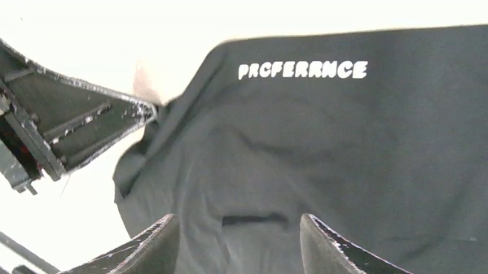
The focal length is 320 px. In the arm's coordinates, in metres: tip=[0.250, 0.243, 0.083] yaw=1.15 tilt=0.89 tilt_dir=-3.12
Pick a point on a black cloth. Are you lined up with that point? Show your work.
Black cloth: pixel (393, 154)
Spot straight below the gripper: (290, 199)
Gap right in the picture ≈ 0.061 m
Gap up in the picture ≈ 0.031 m
Picture right, in the arm's axes = (cos(yaw), sin(yaw)) = (cos(1.15), sin(1.15)) = (0.408, 0.913)
Picture up, in the arm's axes = (-sin(yaw), cos(yaw)) = (-0.913, 0.408)
Move = gap right × picture right + gap up × picture up = 0.061 × (0.408, 0.913) + 0.031 × (-0.913, 0.408) = (-0.003, 0.068) m
Goal = tip + move = (0.250, 0.243) + (-0.003, 0.068) = (0.247, 0.311) m
Length of the move = √((-0.003)² + 0.068²) = 0.068 m
Lined up (within 0.02 m)? 0.068 ≥ 0.02, so no
